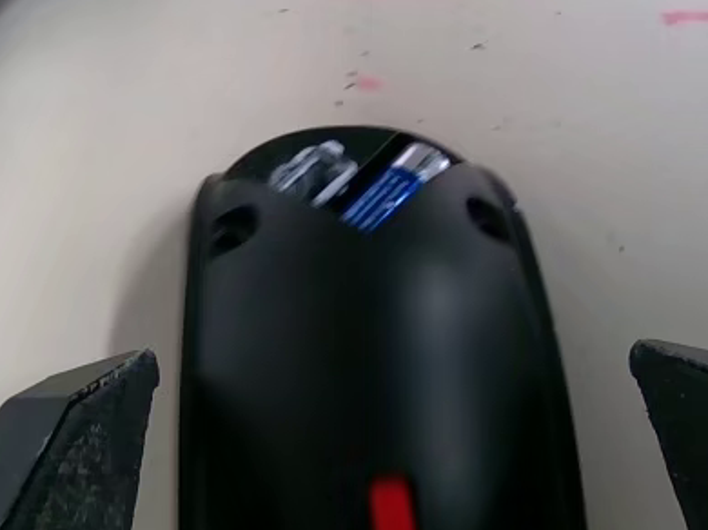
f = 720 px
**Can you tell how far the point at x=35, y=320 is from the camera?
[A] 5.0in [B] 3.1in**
A

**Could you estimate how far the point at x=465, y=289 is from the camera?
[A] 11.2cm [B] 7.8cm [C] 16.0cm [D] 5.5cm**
A

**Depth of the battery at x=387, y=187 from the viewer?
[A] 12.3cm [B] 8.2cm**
A

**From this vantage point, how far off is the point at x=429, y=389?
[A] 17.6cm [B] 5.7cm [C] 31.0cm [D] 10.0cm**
D

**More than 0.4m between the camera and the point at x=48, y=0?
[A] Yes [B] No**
B

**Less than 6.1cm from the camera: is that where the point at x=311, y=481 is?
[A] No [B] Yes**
A

